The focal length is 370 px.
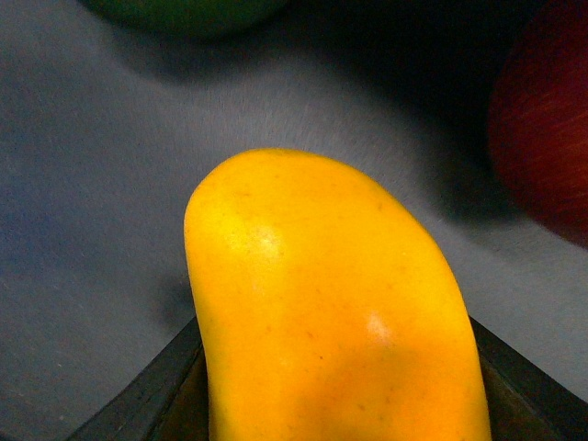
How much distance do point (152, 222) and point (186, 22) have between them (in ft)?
0.231

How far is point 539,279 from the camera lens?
13.1 cm

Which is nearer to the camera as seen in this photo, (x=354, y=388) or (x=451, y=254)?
(x=354, y=388)

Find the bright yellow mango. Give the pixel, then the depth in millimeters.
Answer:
[331,304], 67 millimeters

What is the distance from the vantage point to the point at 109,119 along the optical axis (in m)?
0.136

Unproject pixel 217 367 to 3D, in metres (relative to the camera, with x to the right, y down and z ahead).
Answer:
(-0.015, 0.028, 0.073)

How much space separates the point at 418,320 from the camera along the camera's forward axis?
0.069 meters

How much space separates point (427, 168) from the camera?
13.1 centimetres

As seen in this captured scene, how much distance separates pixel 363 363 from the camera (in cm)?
6.5

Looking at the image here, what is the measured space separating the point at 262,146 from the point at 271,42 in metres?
0.038

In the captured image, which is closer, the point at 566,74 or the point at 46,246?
the point at 566,74

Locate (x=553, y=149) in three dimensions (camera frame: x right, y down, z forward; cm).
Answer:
(5.6, -1.6, 7.8)

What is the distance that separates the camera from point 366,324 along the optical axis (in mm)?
67

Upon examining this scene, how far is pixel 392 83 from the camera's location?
132 millimetres

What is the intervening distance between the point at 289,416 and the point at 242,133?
0.322 ft

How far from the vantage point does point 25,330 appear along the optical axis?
0.139 m

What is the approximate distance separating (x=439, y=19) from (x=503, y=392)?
4.85 inches

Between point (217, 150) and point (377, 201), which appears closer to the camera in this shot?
point (377, 201)
